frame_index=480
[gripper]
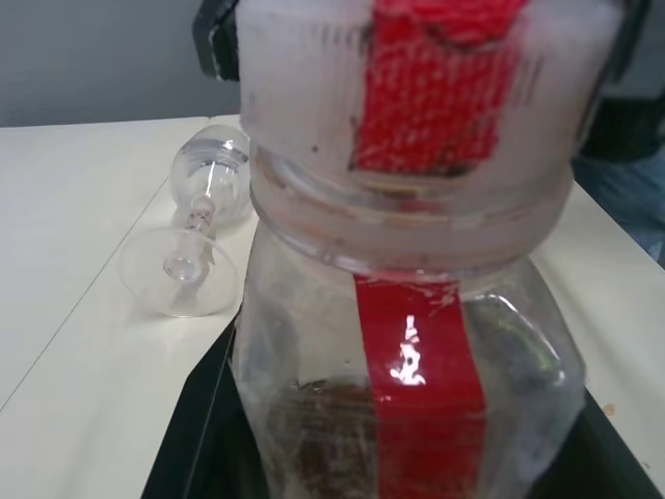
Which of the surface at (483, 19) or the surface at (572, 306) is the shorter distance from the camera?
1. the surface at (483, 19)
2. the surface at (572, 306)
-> 1.
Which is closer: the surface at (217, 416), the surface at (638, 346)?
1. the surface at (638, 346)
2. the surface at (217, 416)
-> 2.
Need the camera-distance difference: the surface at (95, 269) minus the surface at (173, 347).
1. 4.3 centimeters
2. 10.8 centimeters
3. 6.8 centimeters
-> 3.
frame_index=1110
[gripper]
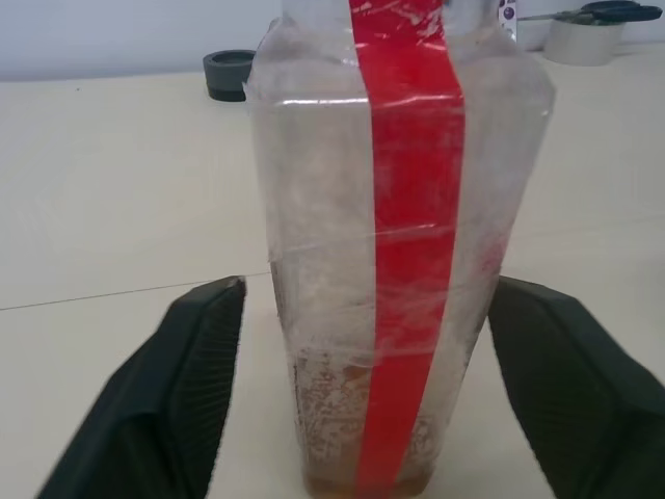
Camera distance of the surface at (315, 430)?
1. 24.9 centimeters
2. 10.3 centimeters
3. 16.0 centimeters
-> 2.
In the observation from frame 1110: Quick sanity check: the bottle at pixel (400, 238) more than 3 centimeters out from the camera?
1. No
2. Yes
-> 2.
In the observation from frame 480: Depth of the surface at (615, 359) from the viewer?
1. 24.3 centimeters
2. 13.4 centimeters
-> 1.
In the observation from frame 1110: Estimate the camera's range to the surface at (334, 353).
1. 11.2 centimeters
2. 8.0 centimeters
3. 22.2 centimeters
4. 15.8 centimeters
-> 2.
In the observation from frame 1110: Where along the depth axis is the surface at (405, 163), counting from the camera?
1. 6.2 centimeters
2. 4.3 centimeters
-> 1.
